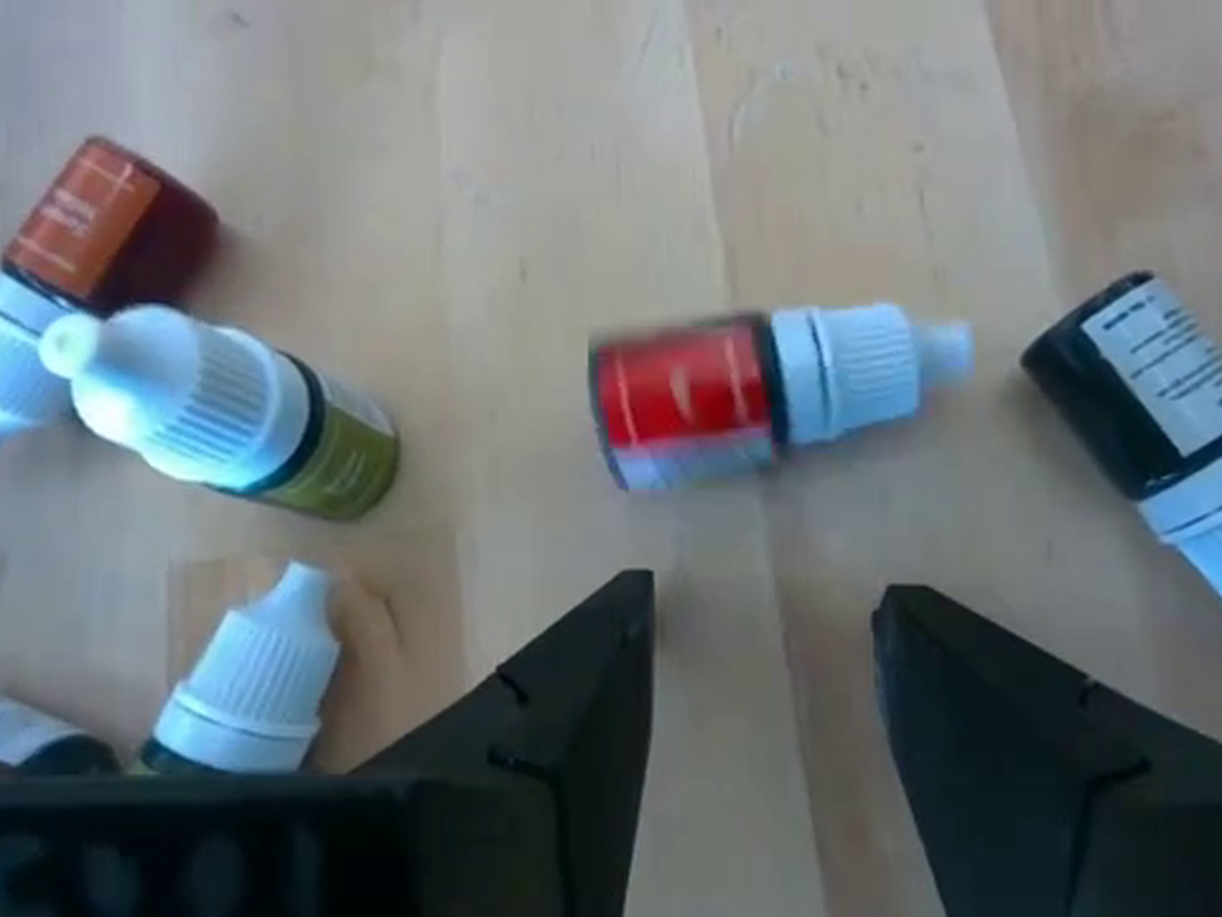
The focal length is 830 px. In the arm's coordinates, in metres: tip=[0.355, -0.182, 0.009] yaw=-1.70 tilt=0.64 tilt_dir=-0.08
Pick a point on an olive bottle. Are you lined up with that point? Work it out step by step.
Olive bottle: at (232, 419)
Spot straight below the gripper: (770, 616)
Error right in the image ≈ -0.060 m
Error up in the image ≈ 0.017 m
Image right, in the arm's axes = (cos(yaw), sin(yaw)) = (cos(-1.70), sin(-1.70)) = (-0.129, -0.992)
Image up, in the arm's axes = (-sin(yaw), cos(yaw)) = (0.992, -0.129)
Move = error right * image right + error up * image up = -0.060 * (-0.129, -0.992) + 0.017 * (0.992, -0.129) = (0.025, 0.057) m
Goal = tip + move = (0.355, -0.182) + (0.025, 0.057) = (0.380, -0.125) m
Distance to move = sqrt(0.025^2 + 0.057^2) = 0.062 m
Lined up (within 0.02 m)? 0.062 >= 0.02, so no
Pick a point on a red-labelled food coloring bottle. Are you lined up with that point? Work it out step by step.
Red-labelled food coloring bottle: at (752, 396)
Spot straight below the gripper: (770, 616)
Error right in the image ≈ -0.002 m
Error up in the image ≈ 0.025 m
Image right, in the arm's axes = (cos(yaw), sin(yaw)) = (cos(-1.70), sin(-1.70)) = (-0.129, -0.992)
Image up, in the arm's axes = (-sin(yaw), cos(yaw)) = (0.992, -0.129)
Move = error right * image right + error up * image up = -0.002 * (-0.129, -0.992) + 0.025 * (0.992, -0.129) = (0.025, -0.001) m
Goal = tip + move = (0.355, -0.182) + (0.025, -0.001) = (0.380, -0.183) m
Distance to move = sqrt(0.025^2 + (-0.001)^2) = 0.025 m
Lined up (within 0.02 m)? 0.025 >= 0.02, so no
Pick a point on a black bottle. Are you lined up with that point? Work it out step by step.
Black bottle: at (1179, 439)
Spot straight below the gripper: (770, 616)
Error right in the image ≈ 0.048 m
Error up in the image ≈ 0.017 m
Image right, in the arm's axes = (cos(yaw), sin(yaw)) = (cos(-1.70), sin(-1.70)) = (-0.129, -0.992)
Image up, in the arm's axes = (-sin(yaw), cos(yaw)) = (0.992, -0.129)
Move = error right * image right + error up * image up = 0.048 * (-0.129, -0.992) + 0.017 * (0.992, -0.129) = (0.011, -0.050) m
Goal = tip + move = (0.355, -0.182) + (0.011, -0.050) = (0.366, -0.232) m
Distance to move = sqrt(0.011^2 + (-0.050)^2) = 0.051 m
Lined up (within 0.02 m)? 0.051 >= 0.02, so no
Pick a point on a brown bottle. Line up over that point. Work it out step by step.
Brown bottle: at (85, 255)
Spot straight below the gripper: (770, 616)
Error right in the image ≈ -0.098 m
Error up in the image ≈ 0.050 m
Image right, in the arm's axes = (cos(yaw), sin(yaw)) = (cos(-1.70), sin(-1.70)) = (-0.129, -0.992)
Image up, in the arm's axes = (-sin(yaw), cos(yaw)) = (0.992, -0.129)
Move = error right * image right + error up * image up = -0.098 * (-0.129, -0.992) + 0.050 * (0.992, -0.129) = (0.062, 0.091) m
Goal = tip + move = (0.355, -0.182) + (0.062, 0.091) = (0.417, -0.091) m
Distance to move = sqrt(0.062^2 + 0.091^2) = 0.110 m
Lined up before the move (within 0.02 m)? 0.110 >= 0.02, so no
